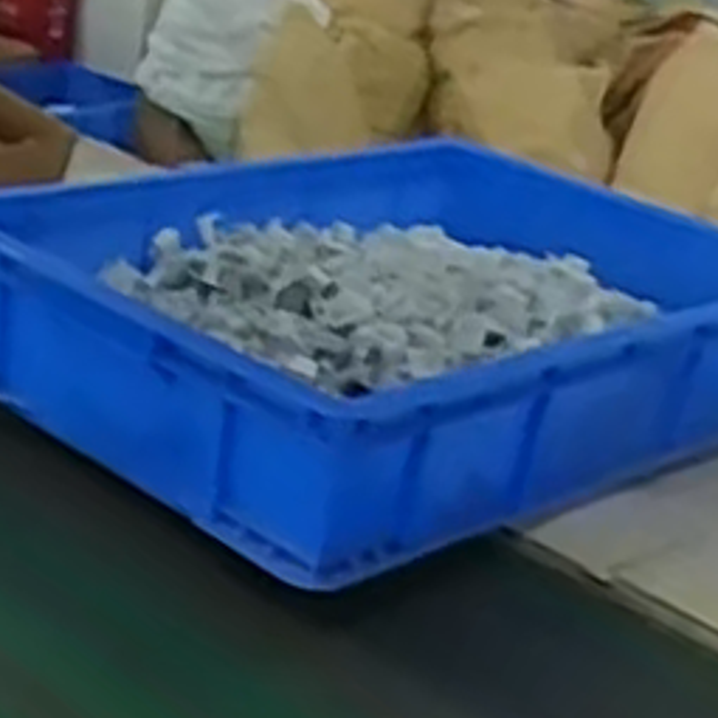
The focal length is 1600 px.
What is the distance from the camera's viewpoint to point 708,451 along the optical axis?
3.930 feet

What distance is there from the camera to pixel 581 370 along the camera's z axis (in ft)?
3.389

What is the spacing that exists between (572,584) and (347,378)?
0.202 m

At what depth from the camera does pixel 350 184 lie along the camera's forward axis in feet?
4.556

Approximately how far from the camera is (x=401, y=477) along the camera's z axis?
922mm

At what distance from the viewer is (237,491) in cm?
92.3

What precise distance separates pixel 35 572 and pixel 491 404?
386 millimetres

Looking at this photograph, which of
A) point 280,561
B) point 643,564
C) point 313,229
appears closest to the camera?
point 280,561

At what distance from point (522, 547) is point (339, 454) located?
0.182 metres

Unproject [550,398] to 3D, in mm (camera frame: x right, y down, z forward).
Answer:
(119, 25, 1012)

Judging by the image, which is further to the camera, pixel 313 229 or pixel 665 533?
pixel 313 229

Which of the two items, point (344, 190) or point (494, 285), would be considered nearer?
point (494, 285)

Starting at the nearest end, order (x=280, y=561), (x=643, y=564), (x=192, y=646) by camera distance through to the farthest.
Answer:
1. (x=280, y=561)
2. (x=643, y=564)
3. (x=192, y=646)

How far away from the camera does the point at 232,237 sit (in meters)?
1.250

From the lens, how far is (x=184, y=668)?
1150mm

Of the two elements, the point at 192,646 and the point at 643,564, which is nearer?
the point at 643,564

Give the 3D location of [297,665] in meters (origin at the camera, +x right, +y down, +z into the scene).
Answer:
(-0.041, 0.204, 1.055)

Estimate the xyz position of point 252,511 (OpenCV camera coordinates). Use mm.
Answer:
(-61, 87, 916)

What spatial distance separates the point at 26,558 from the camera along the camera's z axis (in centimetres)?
114.2

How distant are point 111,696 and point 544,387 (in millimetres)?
421

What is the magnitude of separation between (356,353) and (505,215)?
0.425 metres

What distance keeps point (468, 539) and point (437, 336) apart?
0.164 m

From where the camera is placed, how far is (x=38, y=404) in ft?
3.447
